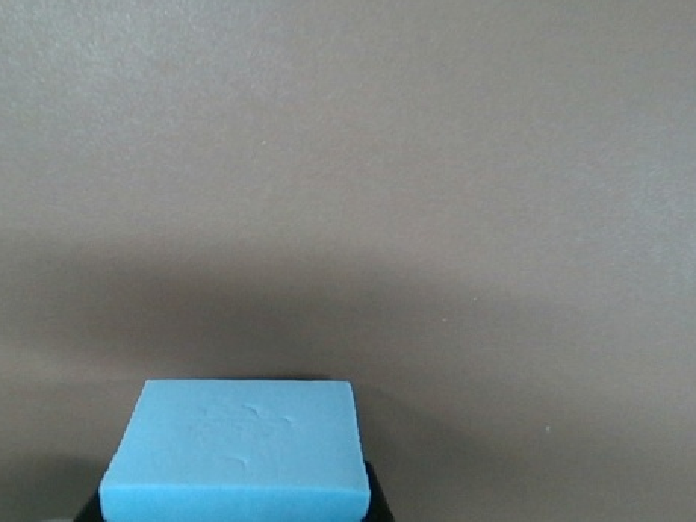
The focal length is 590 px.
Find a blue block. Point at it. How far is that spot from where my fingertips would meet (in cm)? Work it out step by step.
Where the fingertips would meet: at (243, 490), depth ~ 16.4 cm
Blue block: at (236, 489), depth ~ 12.7 cm
Ahead = object depth - fingertip depth = 12.7 - 16.4 = -3.7 cm
Right of the fingertips ~ 0.1 cm
Down from the fingertips ~ -1.4 cm
Total distance = sqrt(ahead**2 + right**2 + down**2) = sqrt((-3.7)**2 + 0.1**2 + (-1.4)**2) = 4.0 cm
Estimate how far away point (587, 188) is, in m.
0.172
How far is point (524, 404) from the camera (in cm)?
18.7
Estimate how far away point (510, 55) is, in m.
0.161
